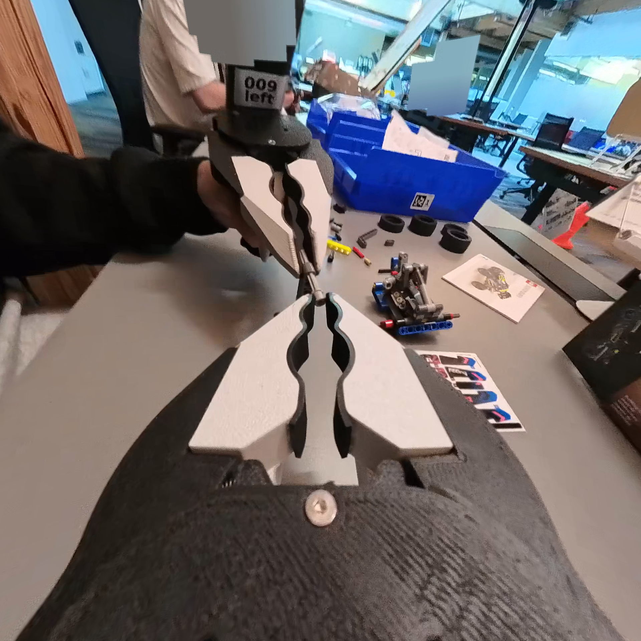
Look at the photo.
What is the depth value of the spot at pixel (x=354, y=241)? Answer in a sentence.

The distance between the lens and the spot at pixel (x=354, y=241) is 15.8 in.

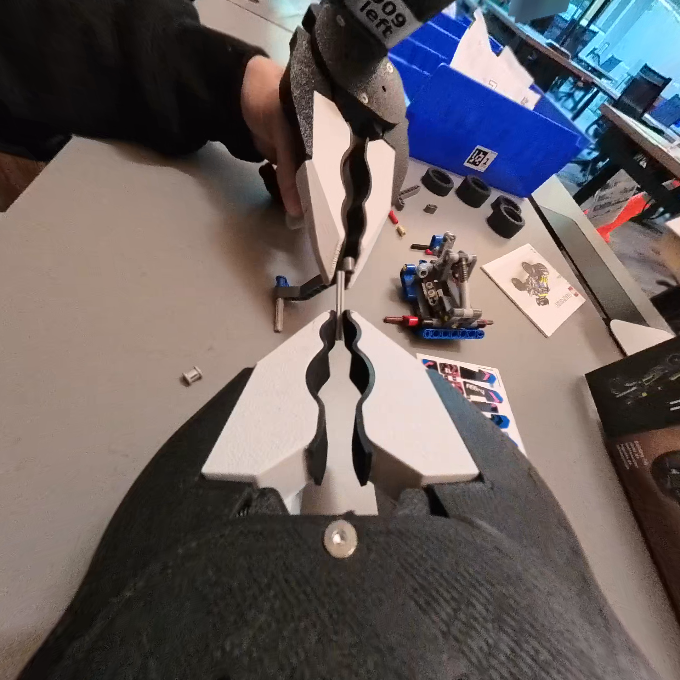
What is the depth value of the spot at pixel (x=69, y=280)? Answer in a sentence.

The distance between the lens and the spot at pixel (x=69, y=280) is 6.4 in.

